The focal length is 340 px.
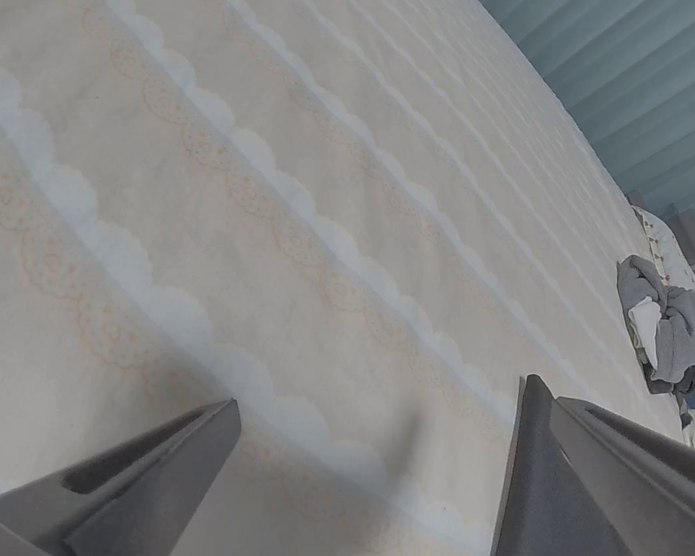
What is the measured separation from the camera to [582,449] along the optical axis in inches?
2.85

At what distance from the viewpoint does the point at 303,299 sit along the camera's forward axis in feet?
0.465

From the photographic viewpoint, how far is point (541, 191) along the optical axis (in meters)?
0.374

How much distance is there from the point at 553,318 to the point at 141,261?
0.294m

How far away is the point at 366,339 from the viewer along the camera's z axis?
0.152 meters

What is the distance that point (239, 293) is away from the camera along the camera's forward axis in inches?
5.00

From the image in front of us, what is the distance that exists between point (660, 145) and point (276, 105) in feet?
5.692

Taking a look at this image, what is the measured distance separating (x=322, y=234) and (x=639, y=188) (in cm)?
180.3

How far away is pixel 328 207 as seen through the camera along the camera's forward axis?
0.546 feet

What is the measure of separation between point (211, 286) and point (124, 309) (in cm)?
3.1

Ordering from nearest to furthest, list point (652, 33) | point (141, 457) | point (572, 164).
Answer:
point (141, 457) < point (572, 164) < point (652, 33)

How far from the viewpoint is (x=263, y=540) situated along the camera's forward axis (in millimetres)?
99

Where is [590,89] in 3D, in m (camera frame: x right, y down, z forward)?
(0.989, -0.766, 1.065)

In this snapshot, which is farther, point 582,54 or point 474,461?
point 582,54

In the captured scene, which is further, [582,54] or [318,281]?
[582,54]

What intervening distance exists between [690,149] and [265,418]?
6.132 ft

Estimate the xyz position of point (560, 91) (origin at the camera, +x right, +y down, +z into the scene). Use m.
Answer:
(0.876, -0.769, 1.128)

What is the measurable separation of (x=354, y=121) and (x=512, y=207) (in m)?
0.180

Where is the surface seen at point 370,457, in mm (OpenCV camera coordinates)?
(8, 73, 132)

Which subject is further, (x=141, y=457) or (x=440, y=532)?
(x=440, y=532)

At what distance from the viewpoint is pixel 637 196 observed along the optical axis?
126.7 cm

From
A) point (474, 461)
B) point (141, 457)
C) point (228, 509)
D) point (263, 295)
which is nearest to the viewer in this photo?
point (141, 457)

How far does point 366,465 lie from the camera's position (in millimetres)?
130
